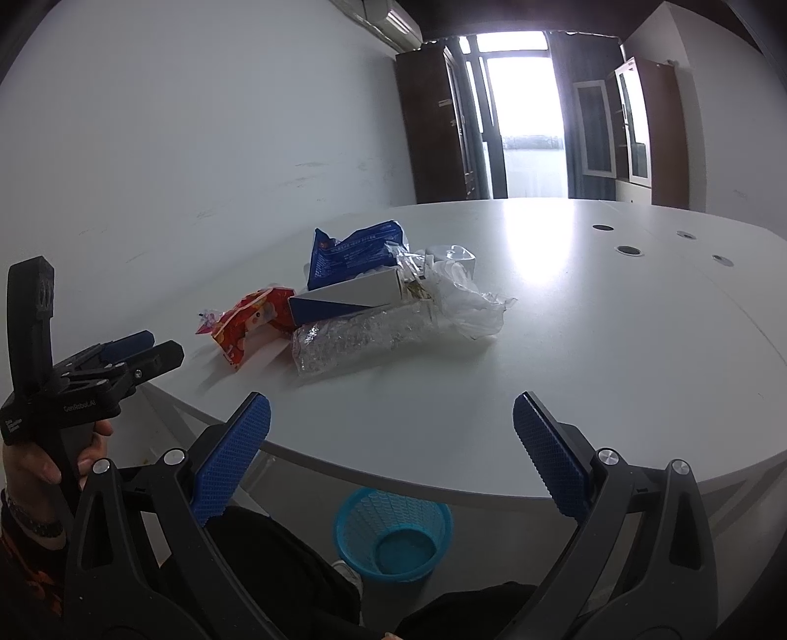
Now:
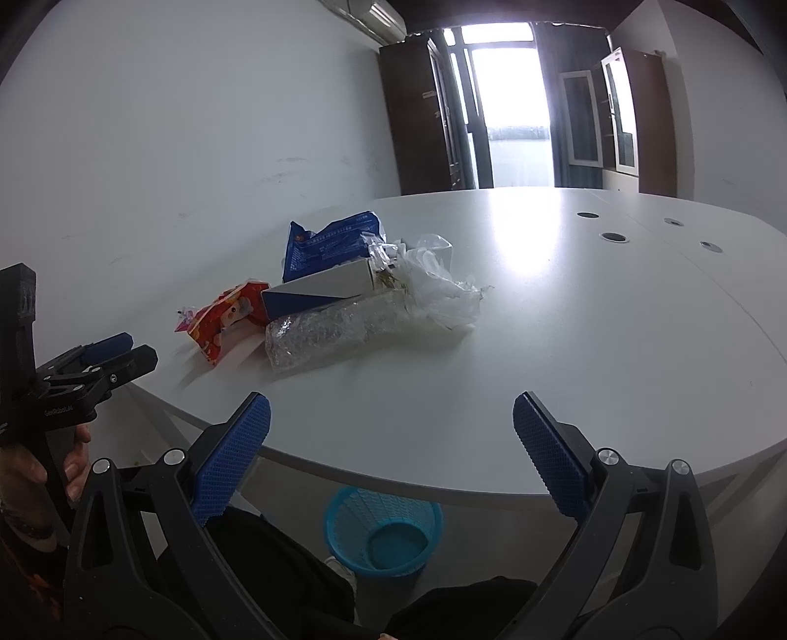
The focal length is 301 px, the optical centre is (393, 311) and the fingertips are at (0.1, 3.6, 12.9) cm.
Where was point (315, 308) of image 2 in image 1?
[343, 316]
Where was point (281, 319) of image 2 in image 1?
[308, 325]
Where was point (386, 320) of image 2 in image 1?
[413, 329]
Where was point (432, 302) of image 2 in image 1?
[458, 313]
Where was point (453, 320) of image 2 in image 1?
[477, 331]
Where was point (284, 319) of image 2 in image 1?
[311, 326]
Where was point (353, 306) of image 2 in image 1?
[381, 315]
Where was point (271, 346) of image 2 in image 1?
[298, 352]
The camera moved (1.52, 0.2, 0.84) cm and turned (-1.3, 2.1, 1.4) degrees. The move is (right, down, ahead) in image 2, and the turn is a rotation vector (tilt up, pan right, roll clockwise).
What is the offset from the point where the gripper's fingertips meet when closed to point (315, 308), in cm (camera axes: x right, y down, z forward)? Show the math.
In image 1: (343, 316)
Lens distortion: too large to triangulate
Depth ≈ 29.3 cm
Right of the camera ≈ -7.8 cm
Down from the camera ≈ -0.3 cm
Offset = (right, down, depth) − fingertips = (-7.8, -0.3, 29.3) − (0.1, 3.6, 12.9) = (-7.9, -3.9, 16.4) cm
Between the fingers? no
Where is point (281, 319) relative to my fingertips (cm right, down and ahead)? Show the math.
In image 1: (308, 325)
Lens distortion: too large to triangulate
Depth ≈ 29.3 cm
Right of the camera ≈ -11.4 cm
Down from the camera ≈ 0.8 cm
Offset = (right, down, depth) − fingertips = (-11.4, 0.8, 29.3) − (0.1, 3.6, 12.9) = (-11.5, -2.8, 16.4) cm
Between the fingers? no
